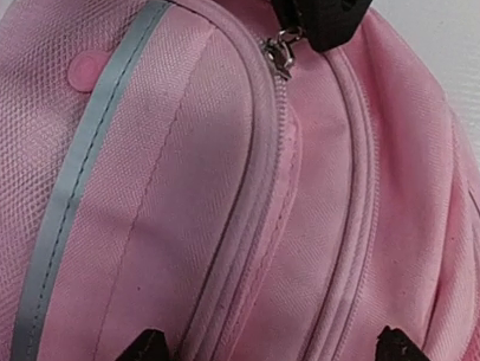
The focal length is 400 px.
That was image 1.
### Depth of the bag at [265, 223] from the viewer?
11 cm

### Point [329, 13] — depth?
10 cm

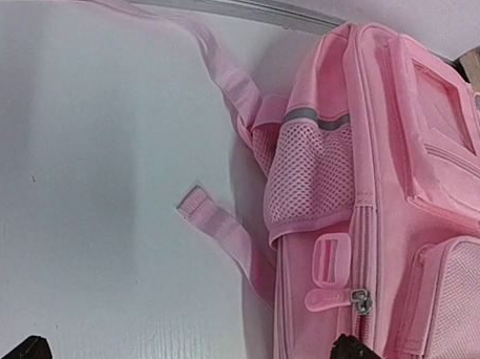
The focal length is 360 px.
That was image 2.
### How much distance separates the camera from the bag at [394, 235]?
20 cm

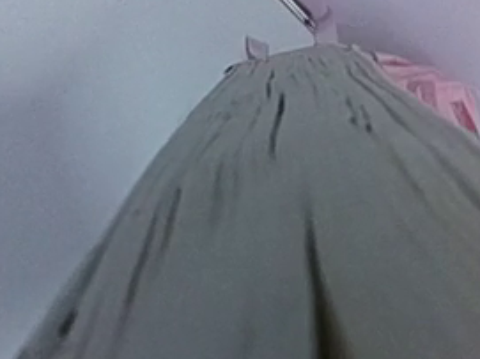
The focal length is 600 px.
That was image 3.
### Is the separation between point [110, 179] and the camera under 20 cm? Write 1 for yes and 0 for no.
0

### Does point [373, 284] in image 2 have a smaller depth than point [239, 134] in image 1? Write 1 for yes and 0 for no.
0

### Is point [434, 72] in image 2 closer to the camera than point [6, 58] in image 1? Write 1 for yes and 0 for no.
0

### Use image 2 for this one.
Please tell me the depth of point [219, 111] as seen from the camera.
31 cm

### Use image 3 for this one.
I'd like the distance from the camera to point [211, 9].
55 cm

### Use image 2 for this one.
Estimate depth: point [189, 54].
31 cm

